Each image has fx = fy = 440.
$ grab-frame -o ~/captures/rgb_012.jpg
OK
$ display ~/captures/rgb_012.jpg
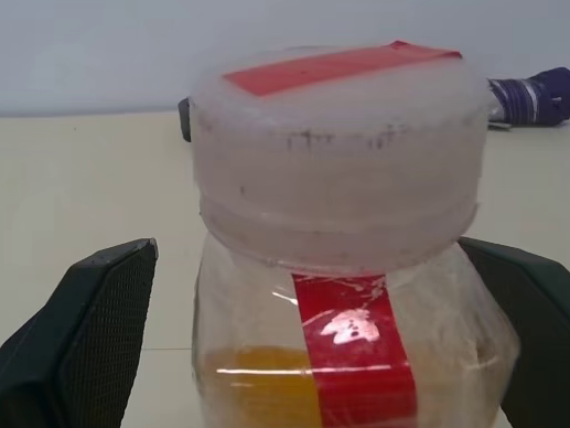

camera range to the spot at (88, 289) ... 2.6 inches
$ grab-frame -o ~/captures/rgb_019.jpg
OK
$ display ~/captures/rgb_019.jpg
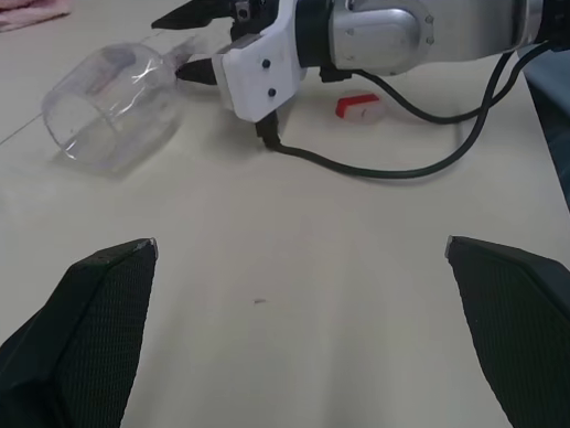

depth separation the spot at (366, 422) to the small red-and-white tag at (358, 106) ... 6.7 inches
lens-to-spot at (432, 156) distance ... 12.9 inches
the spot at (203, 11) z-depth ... 13.3 inches
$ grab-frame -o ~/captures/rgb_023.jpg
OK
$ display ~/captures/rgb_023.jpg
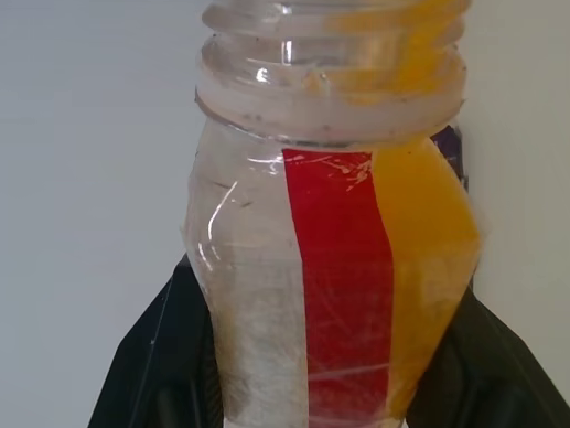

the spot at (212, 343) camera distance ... 2.6 inches
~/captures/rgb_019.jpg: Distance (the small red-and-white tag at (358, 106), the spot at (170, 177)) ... 6.3 inches
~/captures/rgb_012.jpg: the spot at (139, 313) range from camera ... 3.3 inches
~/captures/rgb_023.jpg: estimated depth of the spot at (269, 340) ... 2.5 inches
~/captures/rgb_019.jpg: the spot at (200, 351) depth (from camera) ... 7.9 inches
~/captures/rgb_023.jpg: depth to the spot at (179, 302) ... 2.6 inches
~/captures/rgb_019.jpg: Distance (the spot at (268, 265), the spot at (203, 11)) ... 8.5 inches
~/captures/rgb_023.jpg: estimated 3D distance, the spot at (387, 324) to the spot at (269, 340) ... 0.7 inches
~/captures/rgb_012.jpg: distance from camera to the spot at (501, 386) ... 2.7 inches
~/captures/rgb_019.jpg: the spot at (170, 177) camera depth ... 11.8 inches
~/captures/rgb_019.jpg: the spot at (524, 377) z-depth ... 3.0 inches
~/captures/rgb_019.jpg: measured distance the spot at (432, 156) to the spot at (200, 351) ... 8.7 inches
